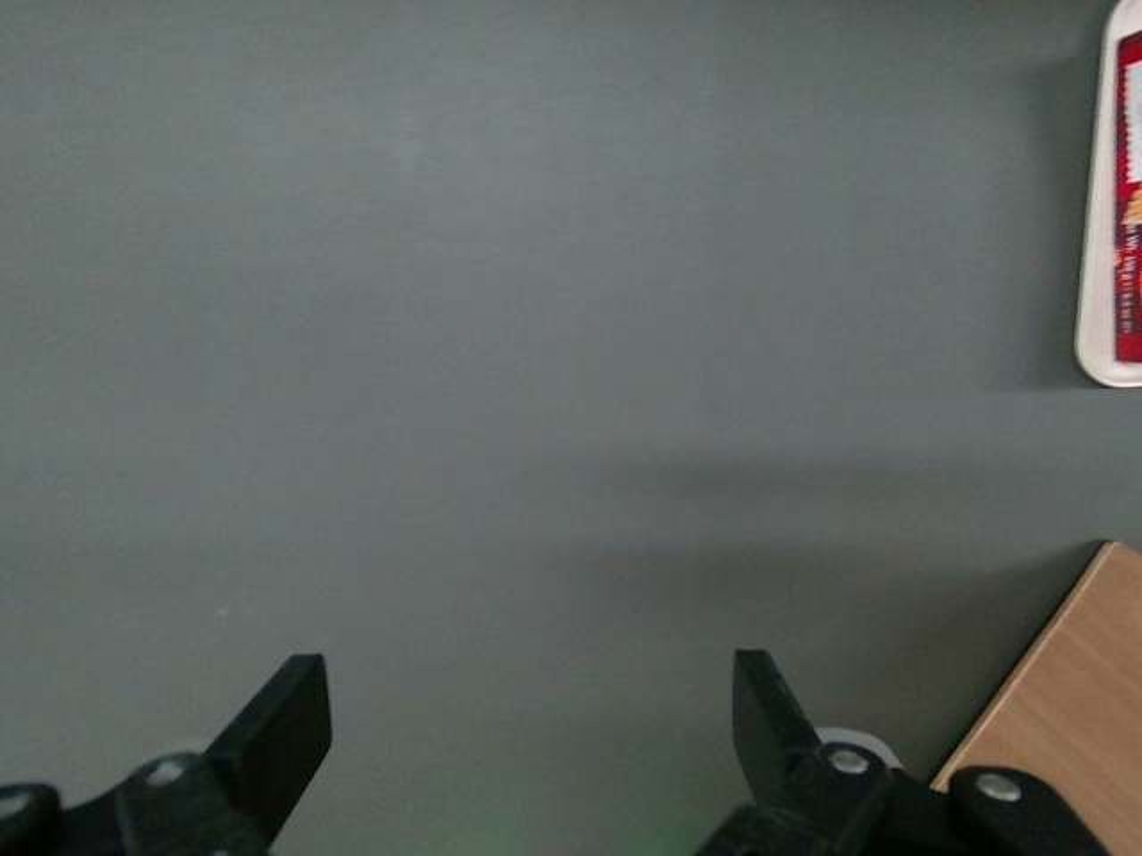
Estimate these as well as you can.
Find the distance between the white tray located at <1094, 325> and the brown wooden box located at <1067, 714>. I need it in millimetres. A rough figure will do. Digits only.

282

